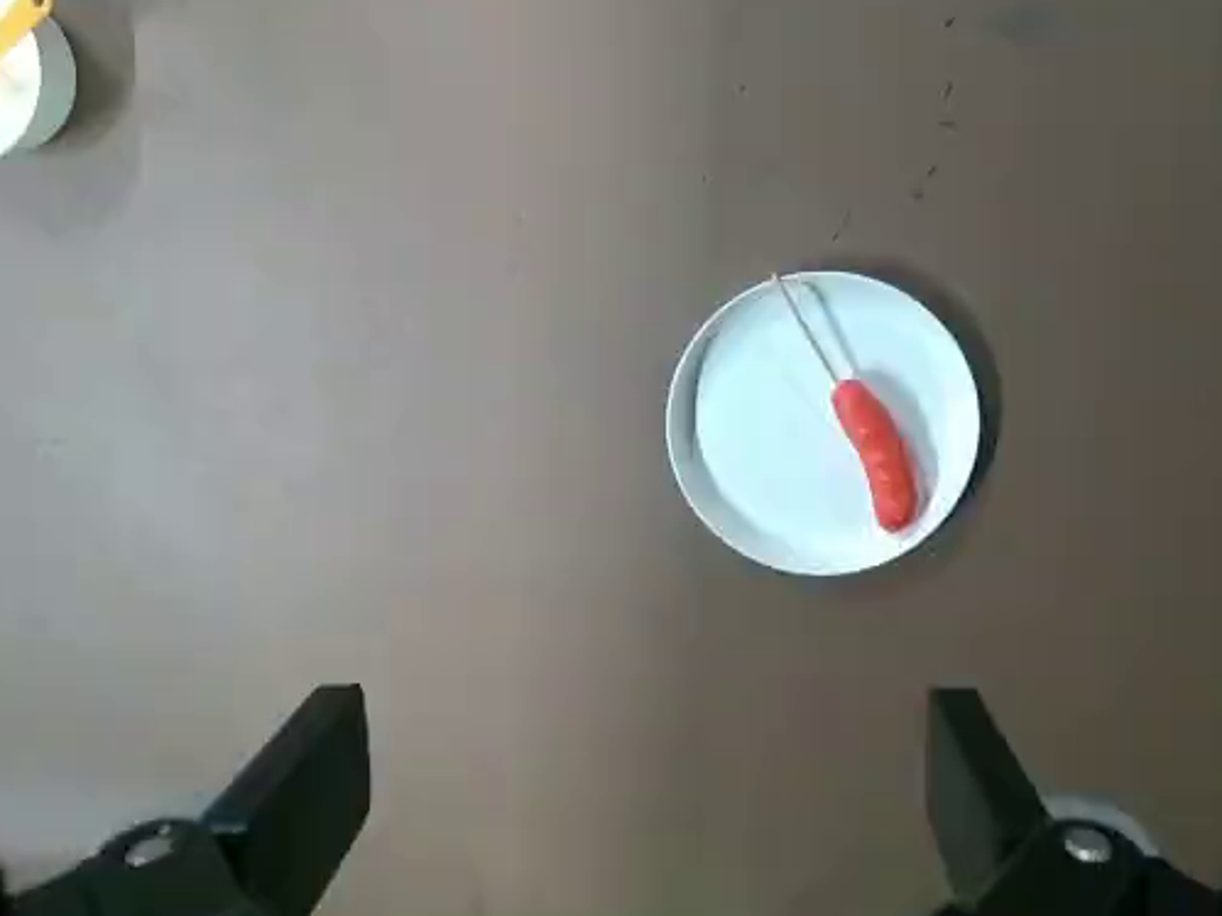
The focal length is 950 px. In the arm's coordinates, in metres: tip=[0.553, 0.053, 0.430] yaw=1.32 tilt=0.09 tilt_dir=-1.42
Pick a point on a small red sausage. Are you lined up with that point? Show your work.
Small red sausage: pixel (875, 449)
Where the gripper would land: (751, 351)
Error right in the image ≈ 0.073 m
Error up in the image ≈ -0.054 m
Image right, in the arm's axes = (cos(yaw), sin(yaw)) = (cos(1.32), sin(1.32)) = (0.248, 0.969)
Image up, in the arm's axes = (-sin(yaw), cos(yaw)) = (-0.969, 0.248)
Move = error right × image right + error up × image up = 0.073 × (0.248, 0.969) + (-0.054) × (-0.969, 0.248) = (0.070, 0.057) m
Target = tip + move = (0.553, 0.053) + (0.070, 0.057) = (0.623, 0.110) m
Distance to move = √(0.070² + 0.057²) = 0.090 m
Lined up (within 0.02 m)? 0.090 ≥ 0.02, so no
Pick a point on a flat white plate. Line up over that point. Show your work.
Flat white plate: pixel (753, 471)
Where the gripper would land: (751, 351)
Error right in the image ≈ 0.001 m
Error up in the image ≈ -0.074 m
Image right, in the arm's axes = (cos(yaw), sin(yaw)) = (cos(1.32), sin(1.32)) = (0.248, 0.969)
Image up, in the arm's axes = (-sin(yaw), cos(yaw)) = (-0.969, 0.248)
Move = error right × image right + error up × image up = 0.001 × (0.248, 0.969) + (-0.074) × (-0.969, 0.248) = (0.072, -0.017) m
Target = tip + move = (0.553, 0.053) + (0.072, -0.017) = (0.625, 0.036) m
Distance to move = √(0.072² + (-0.017)²) = 0.074 m
Already lined up (within 0.02 m)? 0.074 ≥ 0.02, so no
